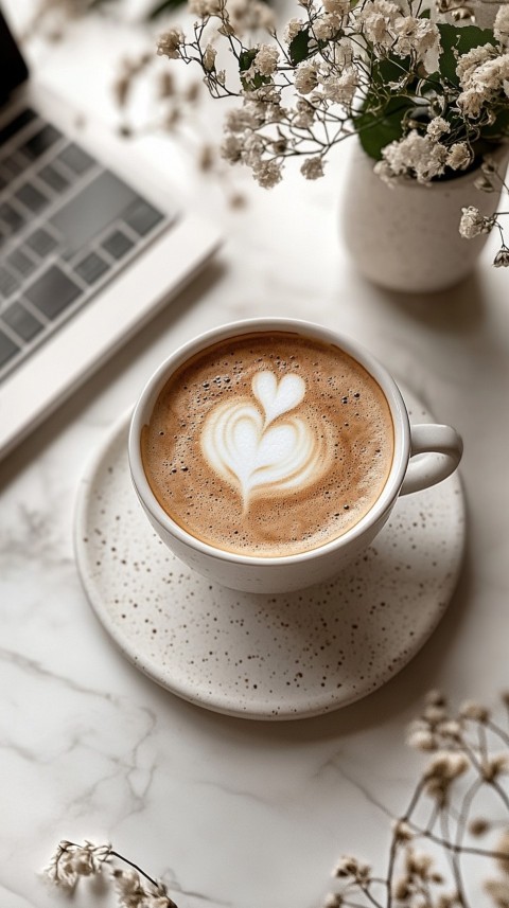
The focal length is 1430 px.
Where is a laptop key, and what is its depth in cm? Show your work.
Pixel: (52, 292)
Endpoints: (31, 302), (73, 282)
Span in pixels = √((73 - 31)² + (302 - 282)²) = 47 px
Actual span ≈ 2.0 cm
Distance from the camera = focal length · actual span / span in pixels = 1430 · 2.0 / 47 = 60.9 cm
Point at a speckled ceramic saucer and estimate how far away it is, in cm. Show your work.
Pixel: (266, 627)
Endpoints: (85, 589), (441, 615)
Span in pixels = √((441 - 85)² + (615 - 589)²) = 357 px
Actual span ≈ 13.5 cm
Distance from the camera = focal length · actual span / span in pixels = 1430 · 13.5 / 357 = 54.1 cm
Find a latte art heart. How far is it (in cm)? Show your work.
Pixel: (263, 440)
Endpoints: (246, 510), (268, 372)
Span in pixels = √((268 - 246)² + (510 - 372)²) = 140 px
Actual span ≈ 5.0 cm
Distance from the camera = focal length · actual span / span in pixels = 1430 · 5.0 / 140 = 51.1 cm
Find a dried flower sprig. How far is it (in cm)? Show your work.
Pixel: (95, 865)
Endpoints: (53, 855), (176, 906)
Span in pixels = √((176 - 53)² + (906 - 855)²) = 133 px
Actual span ≈ 4.7 cm
Distance from the camera = focal length · actual span / span in pixels = 1430 · 4.7 / 133 = 50.5 cm
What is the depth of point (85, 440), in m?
0.585
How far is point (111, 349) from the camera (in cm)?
59.1
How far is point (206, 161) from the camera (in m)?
0.636
